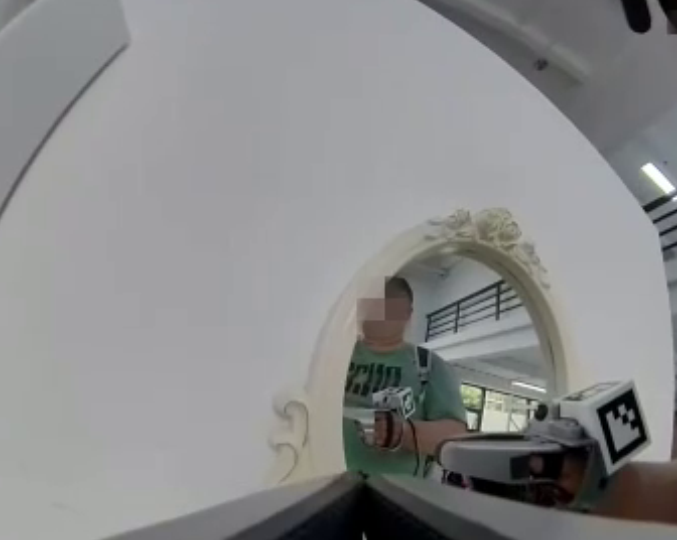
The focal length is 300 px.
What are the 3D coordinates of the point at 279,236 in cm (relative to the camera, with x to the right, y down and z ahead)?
(-10.1, -5.8, 52.1)

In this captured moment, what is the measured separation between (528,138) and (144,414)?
112.9 cm

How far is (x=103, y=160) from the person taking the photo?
1.717ft

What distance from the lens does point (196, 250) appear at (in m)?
0.49

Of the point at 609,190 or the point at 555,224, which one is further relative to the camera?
the point at 609,190

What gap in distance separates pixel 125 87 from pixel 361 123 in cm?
55.6

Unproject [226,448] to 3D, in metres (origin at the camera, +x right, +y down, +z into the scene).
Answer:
(-0.168, 0.255, 0.381)

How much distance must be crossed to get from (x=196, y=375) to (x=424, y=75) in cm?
91.5

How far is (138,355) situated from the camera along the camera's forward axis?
410mm

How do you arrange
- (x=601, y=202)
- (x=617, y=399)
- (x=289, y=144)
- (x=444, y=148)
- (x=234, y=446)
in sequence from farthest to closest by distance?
(x=601, y=202) > (x=444, y=148) > (x=289, y=144) > (x=234, y=446) > (x=617, y=399)

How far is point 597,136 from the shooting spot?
2.50m

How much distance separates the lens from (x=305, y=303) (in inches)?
19.00

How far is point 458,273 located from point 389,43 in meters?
0.74

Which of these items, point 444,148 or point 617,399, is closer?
point 617,399

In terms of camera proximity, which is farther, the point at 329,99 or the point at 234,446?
the point at 329,99

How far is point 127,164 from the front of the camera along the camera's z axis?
528mm

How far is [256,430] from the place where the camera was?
15.60 inches

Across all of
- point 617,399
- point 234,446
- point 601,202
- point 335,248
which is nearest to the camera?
point 617,399

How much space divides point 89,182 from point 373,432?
2.276 ft

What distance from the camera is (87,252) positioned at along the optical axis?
453mm

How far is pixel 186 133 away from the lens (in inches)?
22.62

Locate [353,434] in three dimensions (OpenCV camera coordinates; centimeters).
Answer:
(2.2, 24.9, 41.7)

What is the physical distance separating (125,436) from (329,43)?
1.00m
